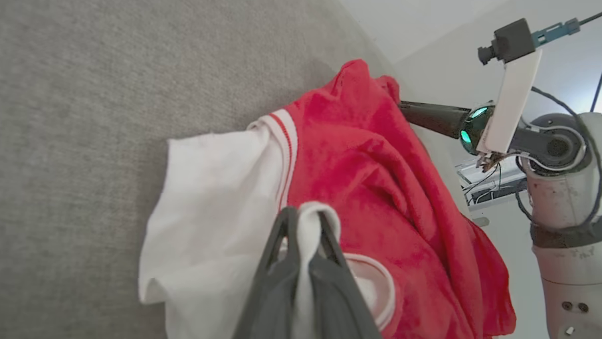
Compared with the point at (36, 22), the point at (291, 62) is farther from the lens by 4.1in.
Measured from the camera, the closer of the point at (11, 60) and the point at (316, 179) is the point at (11, 60).
In this image, the depth of the point at (0, 42) is roughly 3.7in.
In camera coordinates, the point at (118, 337) has a depth of 3.9in.
Measured point to point, the point at (0, 42) and the point at (291, 62) are 5.6in apart.
The image puts the point at (34, 120) at a depth of 3.7in.
The point at (118, 337) and the point at (34, 120) are 2.8in apart.
